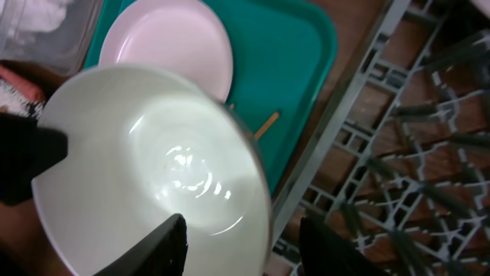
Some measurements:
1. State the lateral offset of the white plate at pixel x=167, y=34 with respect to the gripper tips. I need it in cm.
Left: 9.7cm.
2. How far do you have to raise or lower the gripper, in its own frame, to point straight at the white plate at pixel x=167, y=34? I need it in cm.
Up: 6.0cm.
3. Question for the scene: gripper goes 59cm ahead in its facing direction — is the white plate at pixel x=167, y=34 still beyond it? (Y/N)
N.
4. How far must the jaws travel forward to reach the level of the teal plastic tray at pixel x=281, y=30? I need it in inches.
9.1in.
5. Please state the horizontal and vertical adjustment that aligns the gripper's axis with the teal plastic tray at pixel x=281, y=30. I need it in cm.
Right: 4.2cm, up: 6.5cm.
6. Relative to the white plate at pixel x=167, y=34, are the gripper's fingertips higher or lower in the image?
Lower.
